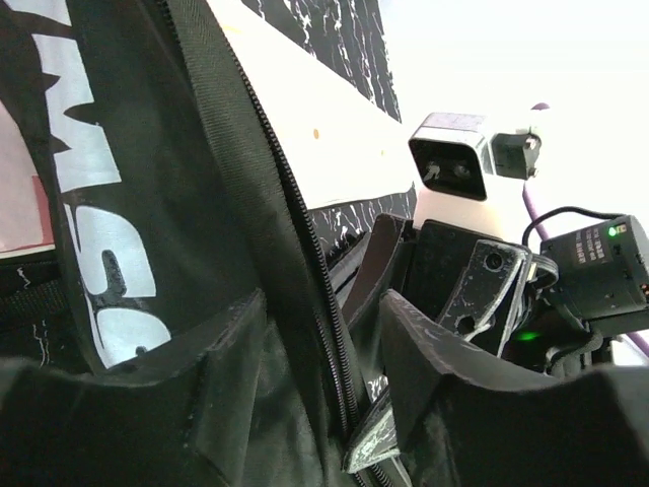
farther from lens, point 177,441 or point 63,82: point 63,82
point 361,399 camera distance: 17 cm
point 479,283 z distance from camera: 19 cm
